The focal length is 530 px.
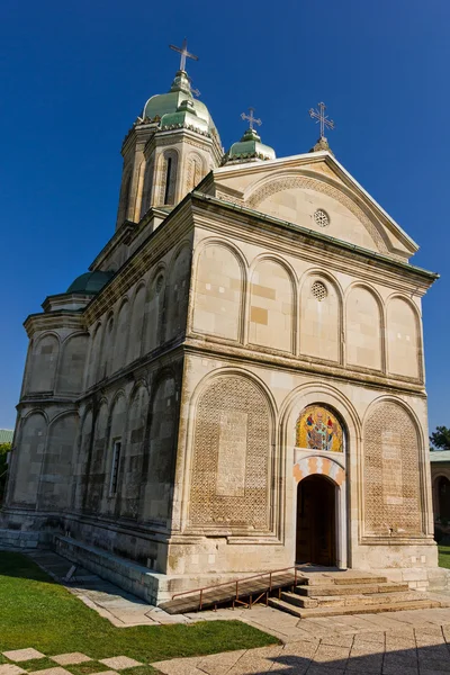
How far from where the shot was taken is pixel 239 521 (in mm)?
11055

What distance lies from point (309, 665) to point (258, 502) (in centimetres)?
476

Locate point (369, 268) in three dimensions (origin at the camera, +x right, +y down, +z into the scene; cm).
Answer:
(398, -190, 1471)

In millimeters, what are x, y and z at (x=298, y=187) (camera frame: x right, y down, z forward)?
(1984, -4043, 14391)

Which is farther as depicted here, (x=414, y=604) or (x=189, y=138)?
(x=189, y=138)

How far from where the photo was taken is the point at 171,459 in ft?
35.7

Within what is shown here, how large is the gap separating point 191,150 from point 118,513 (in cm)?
1338

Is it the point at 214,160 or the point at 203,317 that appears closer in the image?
the point at 203,317

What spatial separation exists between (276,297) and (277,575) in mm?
6196

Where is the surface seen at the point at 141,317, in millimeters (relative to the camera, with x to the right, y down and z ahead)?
(-2305, -541, 14703)

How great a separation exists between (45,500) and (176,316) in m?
10.1

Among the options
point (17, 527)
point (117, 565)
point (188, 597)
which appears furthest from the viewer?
point (17, 527)

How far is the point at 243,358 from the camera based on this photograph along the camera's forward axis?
39.0 feet

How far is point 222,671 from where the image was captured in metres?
6.41

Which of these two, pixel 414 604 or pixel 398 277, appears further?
pixel 398 277

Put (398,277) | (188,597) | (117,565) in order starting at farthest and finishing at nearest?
1. (398,277)
2. (117,565)
3. (188,597)

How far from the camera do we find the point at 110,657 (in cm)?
674

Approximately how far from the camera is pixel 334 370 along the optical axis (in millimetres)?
13219

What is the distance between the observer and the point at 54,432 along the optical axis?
63.7 feet

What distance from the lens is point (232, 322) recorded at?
12.1 meters

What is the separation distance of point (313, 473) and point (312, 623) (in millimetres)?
3834

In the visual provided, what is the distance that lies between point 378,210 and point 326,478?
775cm

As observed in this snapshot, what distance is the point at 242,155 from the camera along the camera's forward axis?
22469 millimetres
